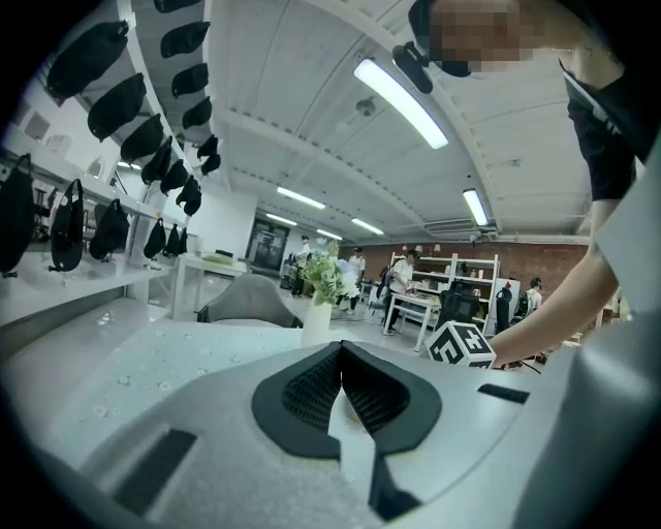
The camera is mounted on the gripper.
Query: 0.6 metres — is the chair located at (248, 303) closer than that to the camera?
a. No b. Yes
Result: a
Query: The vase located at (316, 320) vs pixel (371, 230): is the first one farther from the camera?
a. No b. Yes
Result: a
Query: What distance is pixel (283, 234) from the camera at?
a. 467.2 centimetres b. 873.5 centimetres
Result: a
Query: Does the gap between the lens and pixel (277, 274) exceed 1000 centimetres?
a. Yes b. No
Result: b
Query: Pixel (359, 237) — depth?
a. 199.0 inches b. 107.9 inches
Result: a
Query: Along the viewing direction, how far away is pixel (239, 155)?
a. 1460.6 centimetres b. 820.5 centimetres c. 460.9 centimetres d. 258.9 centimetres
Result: d
